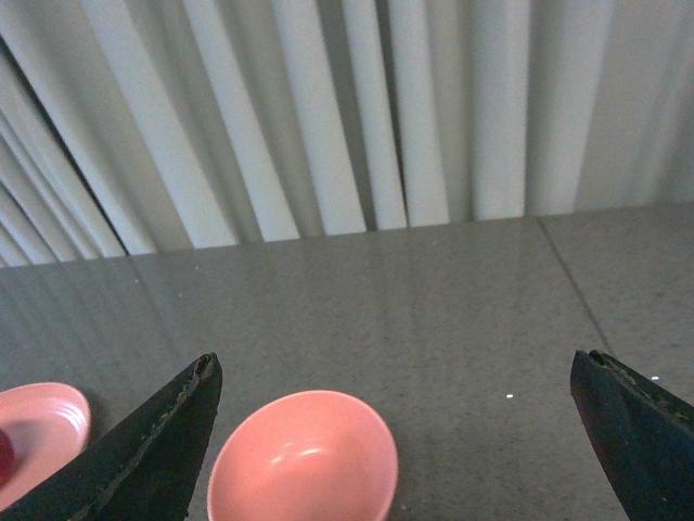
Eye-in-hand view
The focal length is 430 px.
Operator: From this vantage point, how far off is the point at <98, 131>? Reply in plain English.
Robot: The depth is 0.635m.
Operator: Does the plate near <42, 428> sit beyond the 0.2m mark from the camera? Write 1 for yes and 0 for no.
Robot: 1
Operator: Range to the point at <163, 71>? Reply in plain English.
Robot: I'd estimate 0.563m.
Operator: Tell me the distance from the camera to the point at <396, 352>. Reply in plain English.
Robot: 0.455m or so.
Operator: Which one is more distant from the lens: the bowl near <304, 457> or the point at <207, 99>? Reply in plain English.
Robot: Probably the point at <207, 99>.
